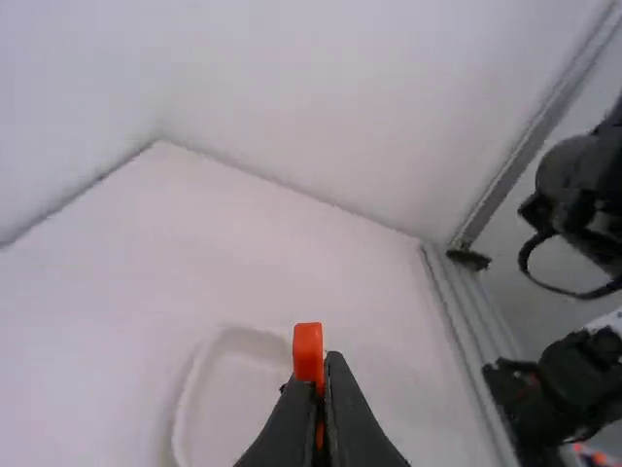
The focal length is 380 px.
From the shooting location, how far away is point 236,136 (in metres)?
0.900

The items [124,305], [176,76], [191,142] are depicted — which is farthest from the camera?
[191,142]

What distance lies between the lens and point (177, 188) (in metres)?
0.746

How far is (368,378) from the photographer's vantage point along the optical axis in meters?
0.525

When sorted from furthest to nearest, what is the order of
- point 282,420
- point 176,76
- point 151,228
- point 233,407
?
point 176,76
point 151,228
point 233,407
point 282,420

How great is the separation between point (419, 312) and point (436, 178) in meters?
0.367

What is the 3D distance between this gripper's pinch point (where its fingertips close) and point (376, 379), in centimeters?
47.0

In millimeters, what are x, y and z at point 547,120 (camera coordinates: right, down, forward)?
(493, -253, 812)

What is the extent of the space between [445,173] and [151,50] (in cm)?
68.3

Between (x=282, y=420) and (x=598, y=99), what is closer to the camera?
(x=282, y=420)

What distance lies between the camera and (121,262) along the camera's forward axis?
0.526 m

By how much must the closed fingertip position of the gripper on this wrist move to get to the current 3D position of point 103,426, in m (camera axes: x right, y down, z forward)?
(-0.200, 0.140, 0.252)

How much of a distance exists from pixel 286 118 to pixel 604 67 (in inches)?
26.06

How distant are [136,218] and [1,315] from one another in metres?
0.252

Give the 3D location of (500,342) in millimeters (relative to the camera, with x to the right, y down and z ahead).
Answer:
(320, 187, 668)

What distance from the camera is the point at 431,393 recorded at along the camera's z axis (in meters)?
0.548

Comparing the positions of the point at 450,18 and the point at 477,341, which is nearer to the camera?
the point at 477,341

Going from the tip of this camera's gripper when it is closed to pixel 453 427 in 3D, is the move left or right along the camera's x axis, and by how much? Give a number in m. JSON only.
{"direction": "right", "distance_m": 0.181}

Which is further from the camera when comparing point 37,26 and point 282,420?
point 37,26

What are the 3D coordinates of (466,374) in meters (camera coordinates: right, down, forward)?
(0.236, 0.218, 0.603)

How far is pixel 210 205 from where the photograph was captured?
0.742 meters

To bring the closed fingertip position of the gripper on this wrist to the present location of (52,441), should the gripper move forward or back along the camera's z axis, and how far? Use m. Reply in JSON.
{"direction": "forward", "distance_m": 0.228}

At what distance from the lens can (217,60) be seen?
31.98 inches

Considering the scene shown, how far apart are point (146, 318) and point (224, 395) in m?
0.140

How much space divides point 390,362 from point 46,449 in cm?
42.1

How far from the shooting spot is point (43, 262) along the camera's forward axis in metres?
0.474

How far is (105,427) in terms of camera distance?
1.139 feet
